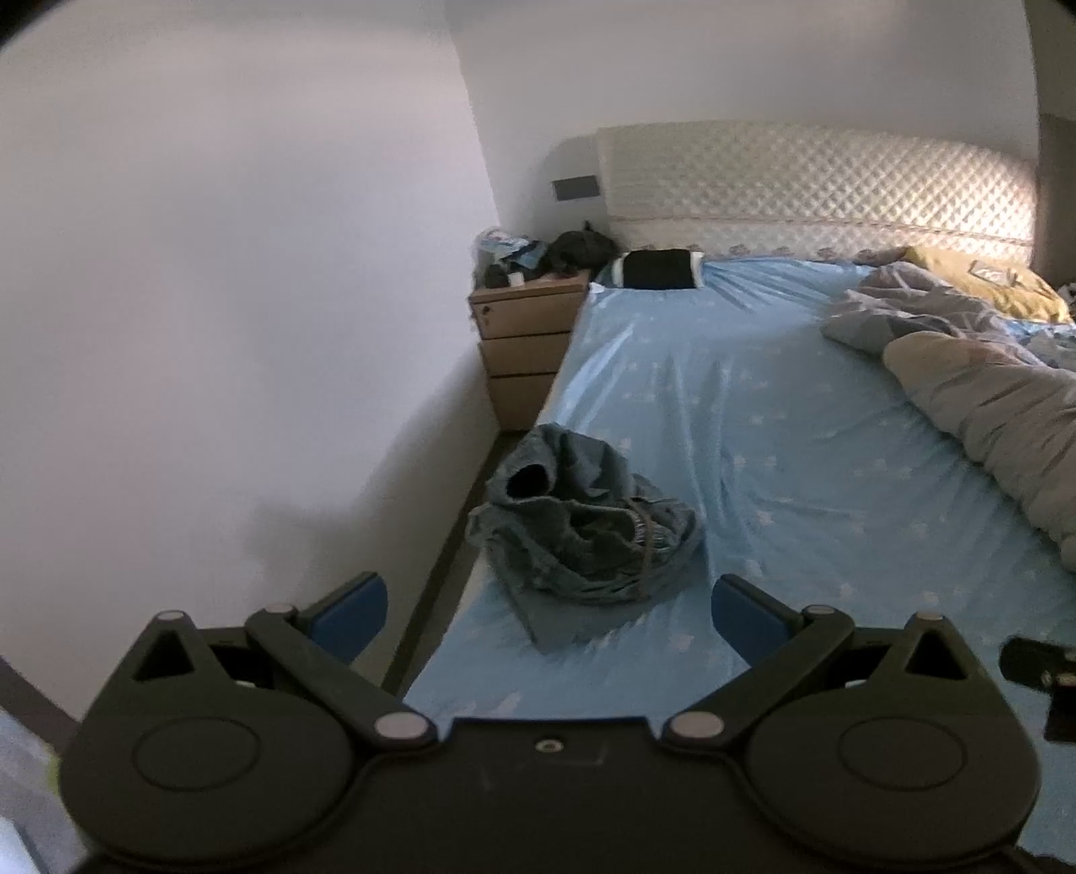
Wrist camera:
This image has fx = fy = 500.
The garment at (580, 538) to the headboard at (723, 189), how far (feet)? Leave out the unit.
4.5

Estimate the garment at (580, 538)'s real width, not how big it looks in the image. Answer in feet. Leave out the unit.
0.9

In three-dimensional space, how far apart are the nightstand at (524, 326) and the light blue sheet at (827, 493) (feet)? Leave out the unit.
3.7

